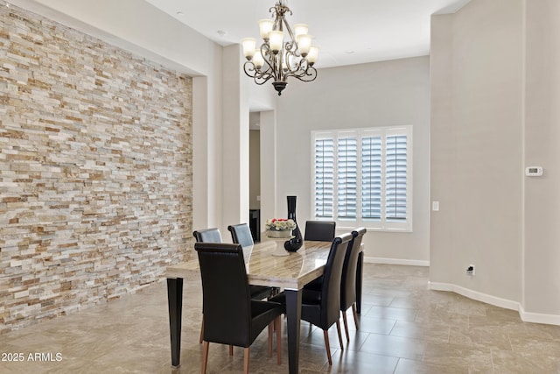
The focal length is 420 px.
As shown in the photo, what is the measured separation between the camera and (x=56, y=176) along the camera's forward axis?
4.25 metres

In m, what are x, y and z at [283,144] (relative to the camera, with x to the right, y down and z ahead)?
(0.06, -0.82, 8.21)

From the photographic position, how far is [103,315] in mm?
4402

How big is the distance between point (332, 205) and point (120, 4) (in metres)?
4.74

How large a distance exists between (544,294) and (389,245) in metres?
3.24

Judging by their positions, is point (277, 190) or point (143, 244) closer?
point (143, 244)

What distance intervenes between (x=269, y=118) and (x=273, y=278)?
5.82 m

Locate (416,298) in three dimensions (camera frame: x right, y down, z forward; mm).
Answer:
(1652, 1349, 5098)

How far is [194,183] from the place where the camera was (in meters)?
6.49

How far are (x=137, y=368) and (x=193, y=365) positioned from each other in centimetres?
41

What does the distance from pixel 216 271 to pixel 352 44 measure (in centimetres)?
499

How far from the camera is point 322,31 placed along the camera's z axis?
604 cm

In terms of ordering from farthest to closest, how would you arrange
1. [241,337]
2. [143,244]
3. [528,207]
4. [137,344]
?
[143,244] → [528,207] → [137,344] → [241,337]

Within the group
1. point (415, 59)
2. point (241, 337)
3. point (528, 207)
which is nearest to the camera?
point (241, 337)

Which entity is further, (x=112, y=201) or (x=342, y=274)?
(x=112, y=201)

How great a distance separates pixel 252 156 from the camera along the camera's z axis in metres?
11.0

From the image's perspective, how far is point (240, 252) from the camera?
262 centimetres

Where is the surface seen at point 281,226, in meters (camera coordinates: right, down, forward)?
(0.01, 0.34, 3.67)

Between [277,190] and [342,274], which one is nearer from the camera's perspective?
[342,274]

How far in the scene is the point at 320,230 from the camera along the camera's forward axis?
4930 millimetres

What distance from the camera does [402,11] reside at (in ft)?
17.7

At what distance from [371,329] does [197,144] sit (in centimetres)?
385

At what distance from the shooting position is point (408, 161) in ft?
23.4
